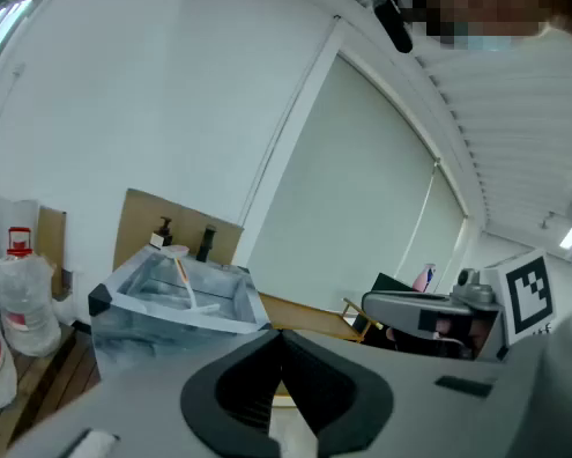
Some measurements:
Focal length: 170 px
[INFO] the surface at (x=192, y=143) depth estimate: 29 inches
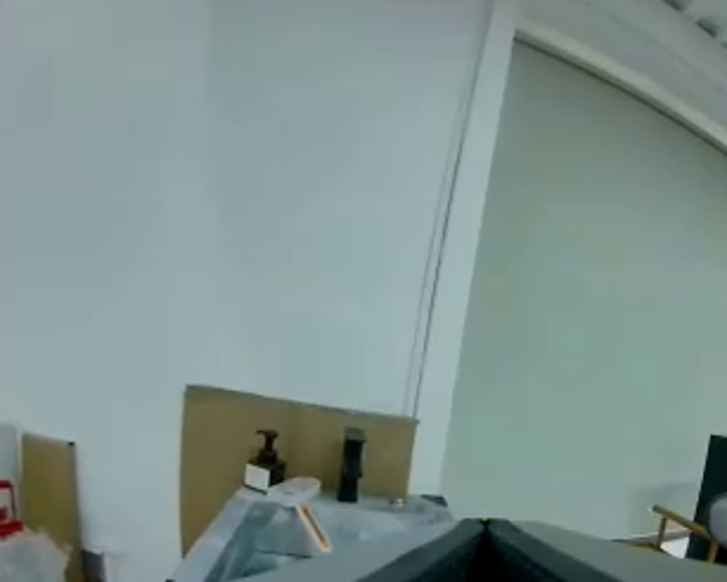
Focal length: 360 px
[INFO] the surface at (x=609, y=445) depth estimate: 41 inches
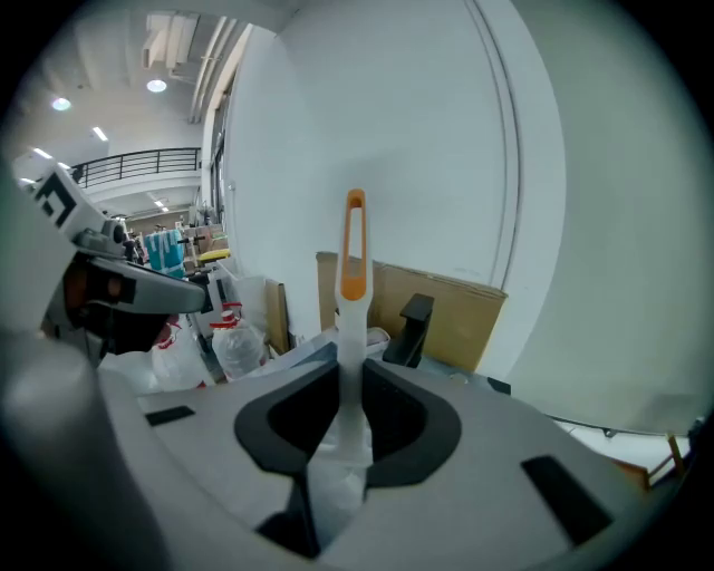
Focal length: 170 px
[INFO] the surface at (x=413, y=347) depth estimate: 11 inches
